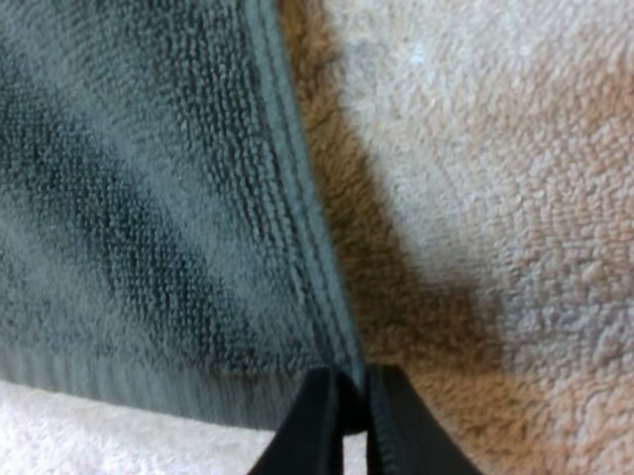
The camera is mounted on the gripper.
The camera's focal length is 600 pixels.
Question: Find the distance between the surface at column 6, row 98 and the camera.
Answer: 15.6 cm

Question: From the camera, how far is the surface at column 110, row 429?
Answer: 18.5 cm

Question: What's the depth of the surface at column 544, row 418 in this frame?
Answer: 13.4 cm

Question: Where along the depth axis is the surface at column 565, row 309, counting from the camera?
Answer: 12.7 cm

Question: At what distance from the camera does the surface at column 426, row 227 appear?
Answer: 13.4 cm

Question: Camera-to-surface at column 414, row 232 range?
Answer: 13.5 cm

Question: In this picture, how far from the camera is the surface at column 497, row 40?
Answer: 12.0 cm

